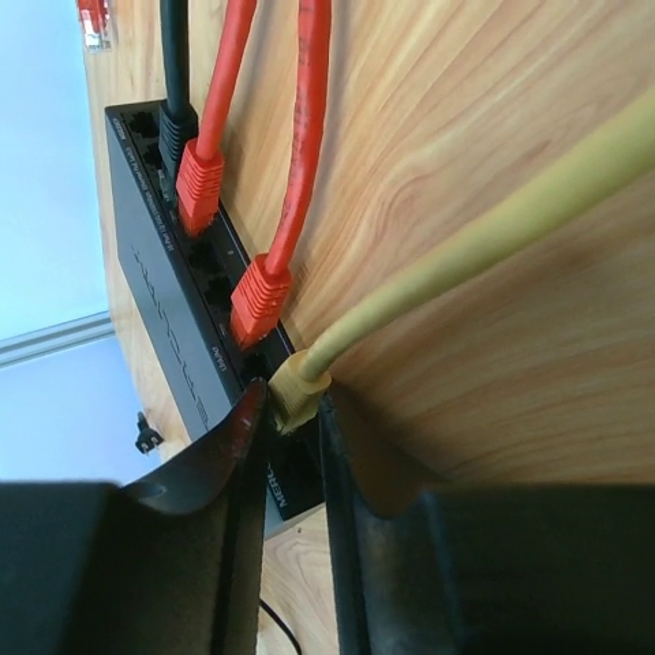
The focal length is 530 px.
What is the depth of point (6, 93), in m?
0.357
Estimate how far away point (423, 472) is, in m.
0.084
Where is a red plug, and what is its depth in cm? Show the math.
Location: (259, 294)
Endpoints: (235, 290), (279, 316)
Size in pixels = sqrt((279 - 235)^2 + (316 - 290)^2) = 51 px
True size: about 1.4 cm
Depth = focal length * true size / size in pixels = 530 * 1.4 / 51 = 14.5 cm
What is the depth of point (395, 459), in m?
0.091
